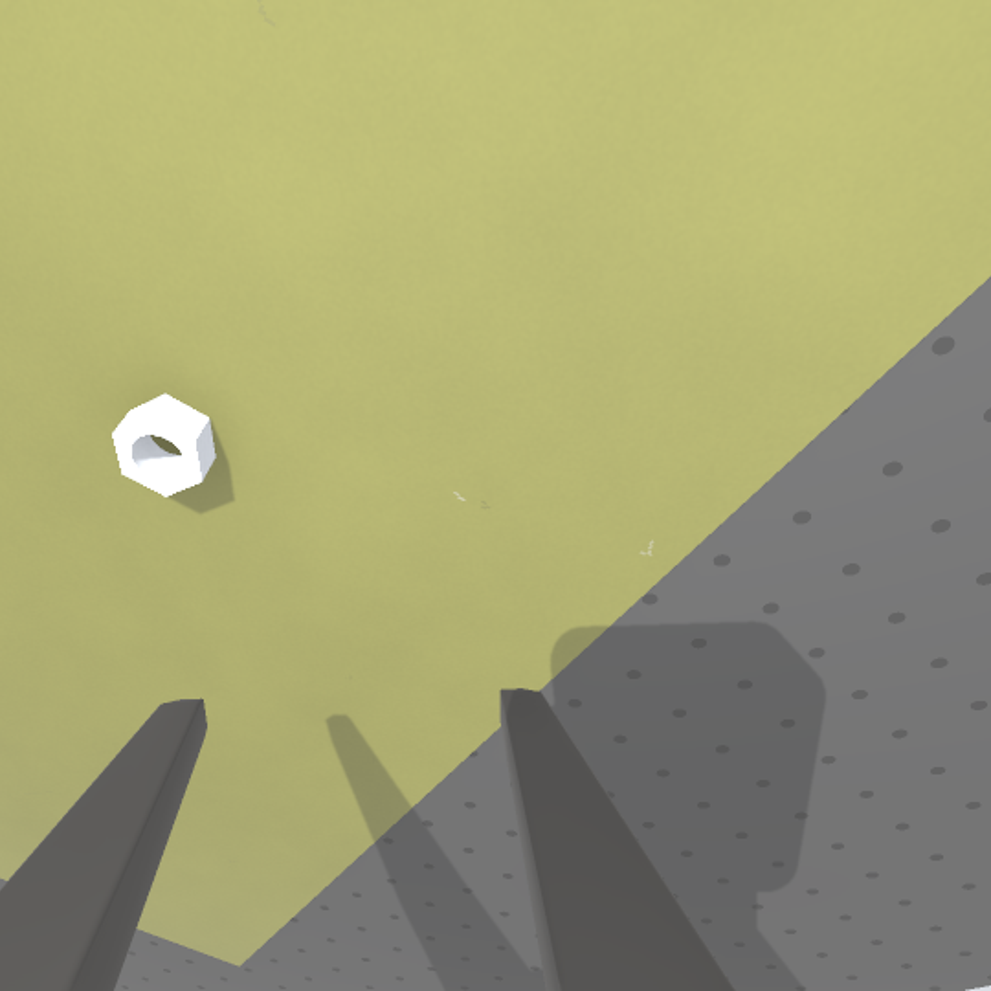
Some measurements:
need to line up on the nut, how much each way left by 3.2 centimeters; up by 2.6 centimeters
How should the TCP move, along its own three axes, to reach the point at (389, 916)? right by 0.3 centimeters; down by 11.5 centimeters; forward by 7.5 centimeters
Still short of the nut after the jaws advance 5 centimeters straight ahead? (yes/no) no
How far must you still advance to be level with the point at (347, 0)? 0.7 centimeters
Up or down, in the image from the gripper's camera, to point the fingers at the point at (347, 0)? up
